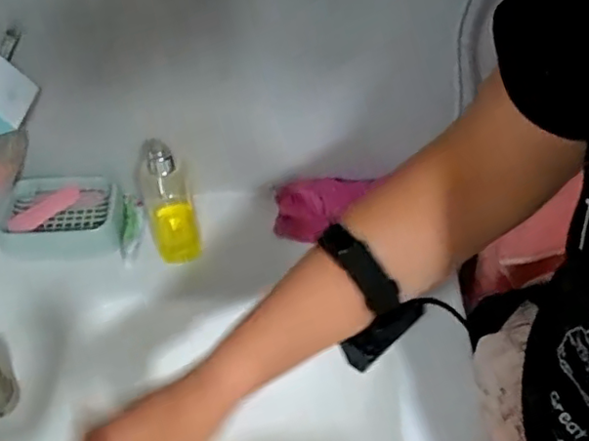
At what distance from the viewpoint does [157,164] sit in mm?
559

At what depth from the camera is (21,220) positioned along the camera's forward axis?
24.96 inches

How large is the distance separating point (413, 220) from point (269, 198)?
29.9 cm

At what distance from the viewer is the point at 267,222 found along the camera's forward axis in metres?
0.670

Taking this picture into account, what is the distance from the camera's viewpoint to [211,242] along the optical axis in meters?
0.647

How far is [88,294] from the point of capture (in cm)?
60.9

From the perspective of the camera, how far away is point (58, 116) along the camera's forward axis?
0.670 m

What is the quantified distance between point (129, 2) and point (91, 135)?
0.639 feet

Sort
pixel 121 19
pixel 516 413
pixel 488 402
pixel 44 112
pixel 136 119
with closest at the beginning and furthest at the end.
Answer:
pixel 516 413 < pixel 488 402 < pixel 121 19 < pixel 44 112 < pixel 136 119

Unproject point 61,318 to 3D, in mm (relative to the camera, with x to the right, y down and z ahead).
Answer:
(-235, 99, 592)

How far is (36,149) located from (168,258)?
0.217 m

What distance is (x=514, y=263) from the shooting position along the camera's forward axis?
61.5 centimetres

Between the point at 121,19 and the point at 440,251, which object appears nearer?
the point at 440,251

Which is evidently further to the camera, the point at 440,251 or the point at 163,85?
the point at 163,85

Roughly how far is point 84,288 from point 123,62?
0.246m

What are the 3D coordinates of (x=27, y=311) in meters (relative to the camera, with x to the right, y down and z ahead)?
(-0.268, 0.092, 0.592)

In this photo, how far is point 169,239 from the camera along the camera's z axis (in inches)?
24.83

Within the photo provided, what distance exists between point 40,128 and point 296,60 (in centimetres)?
31.0

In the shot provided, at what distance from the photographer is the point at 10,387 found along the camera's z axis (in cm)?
51.3

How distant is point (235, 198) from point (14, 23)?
28.0cm

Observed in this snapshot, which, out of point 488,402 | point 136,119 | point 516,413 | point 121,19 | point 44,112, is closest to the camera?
point 516,413

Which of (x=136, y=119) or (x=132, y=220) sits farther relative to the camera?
(x=136, y=119)

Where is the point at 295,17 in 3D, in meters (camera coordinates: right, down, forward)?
(0.001, -0.228, 0.679)
